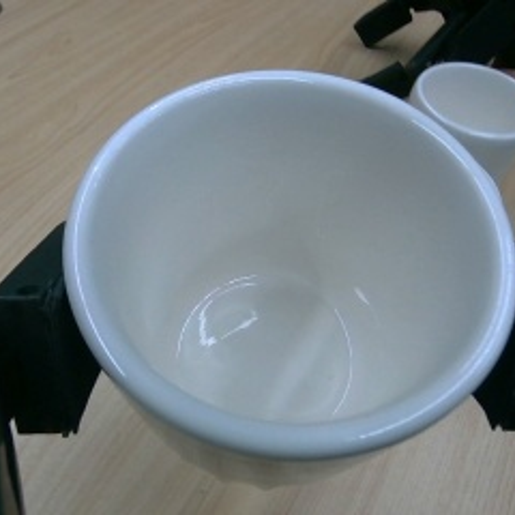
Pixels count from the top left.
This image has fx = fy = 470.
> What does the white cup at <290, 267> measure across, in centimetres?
~7.8 cm
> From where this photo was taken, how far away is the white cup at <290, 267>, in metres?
~0.127 m
